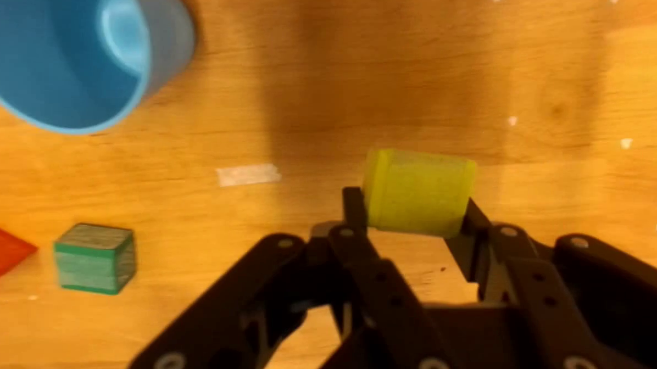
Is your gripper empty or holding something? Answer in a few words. Holding something
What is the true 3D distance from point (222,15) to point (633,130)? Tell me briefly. Approximately 10.6 inches.
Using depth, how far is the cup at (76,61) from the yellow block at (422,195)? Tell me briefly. Best guess: 8.3 inches.
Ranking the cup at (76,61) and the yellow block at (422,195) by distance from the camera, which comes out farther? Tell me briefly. The cup is further.
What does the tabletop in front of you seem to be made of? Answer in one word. Wood
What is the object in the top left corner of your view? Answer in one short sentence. It is a blue cup.
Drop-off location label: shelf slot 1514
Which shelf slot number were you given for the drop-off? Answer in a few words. Shelf slot 1514
